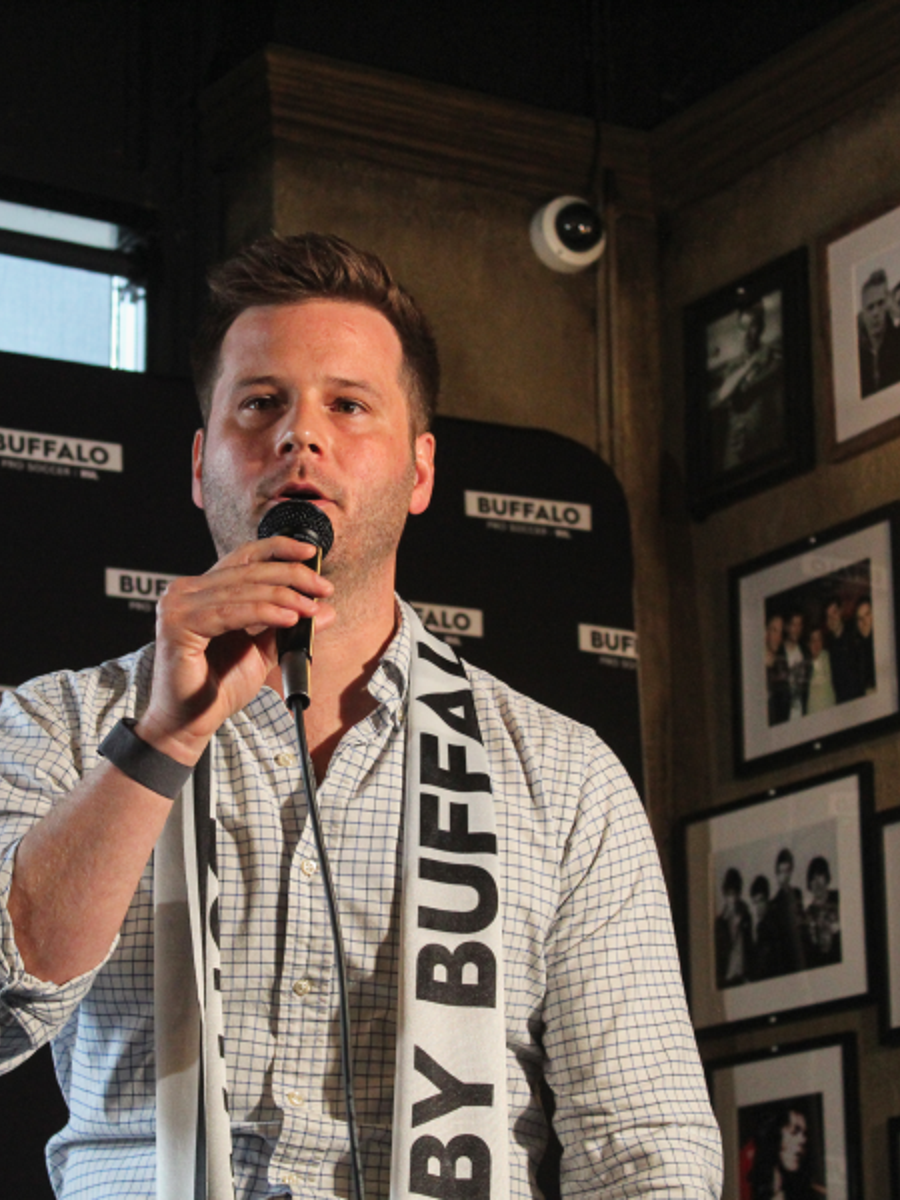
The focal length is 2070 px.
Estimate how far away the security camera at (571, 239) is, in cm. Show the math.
Endpoints: (568, 194), (568, 274)
Real size ≈ 19.6 cm
Apparent size = 274 - 194 = 80 px
Depth = focal length × real size / apparent size = 2070 × 19.6 / 80 = 507.1 cm
